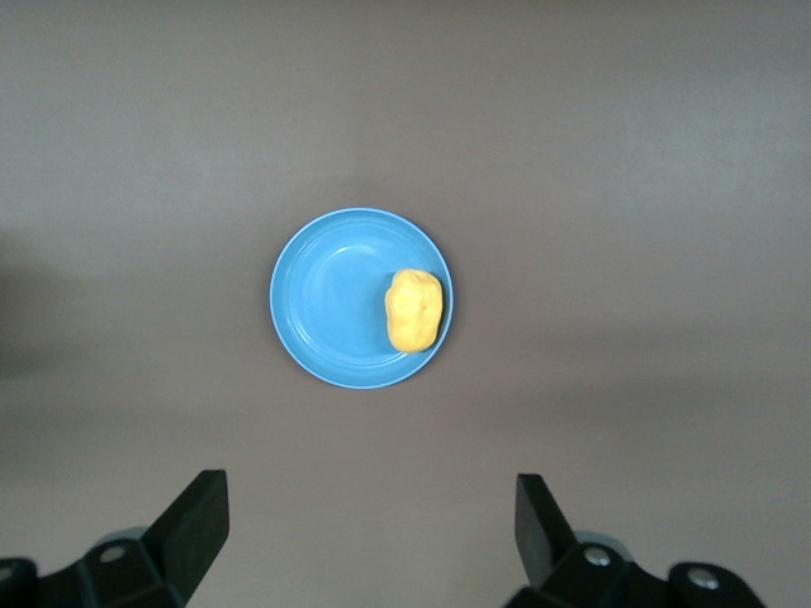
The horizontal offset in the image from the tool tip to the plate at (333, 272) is 6.9 cm left.
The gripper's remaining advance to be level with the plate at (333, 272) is 39.5 cm.
